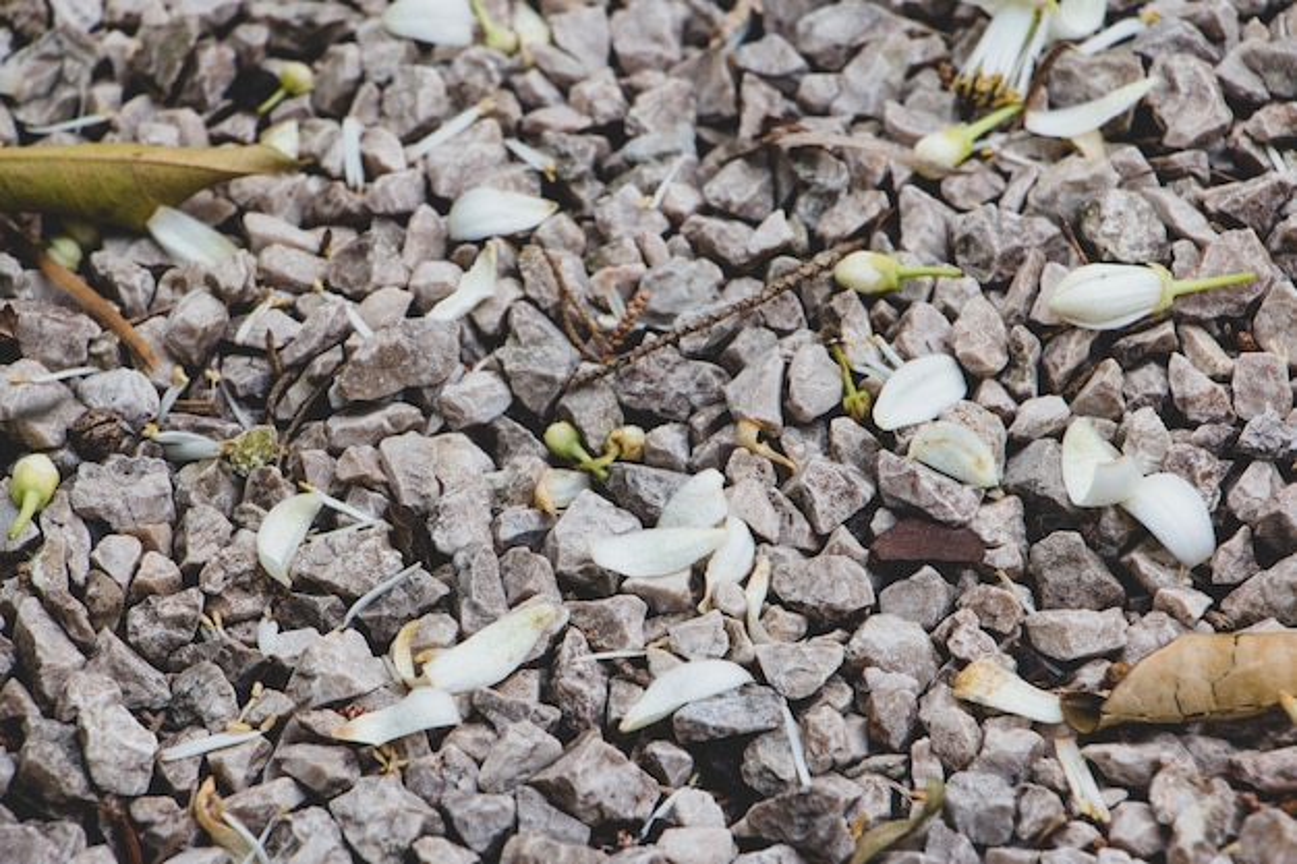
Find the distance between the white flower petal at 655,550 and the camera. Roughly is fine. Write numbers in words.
thirty-eight centimetres
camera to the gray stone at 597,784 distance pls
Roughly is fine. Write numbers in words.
thirty-five centimetres
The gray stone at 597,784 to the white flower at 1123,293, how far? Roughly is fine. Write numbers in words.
thirteen centimetres
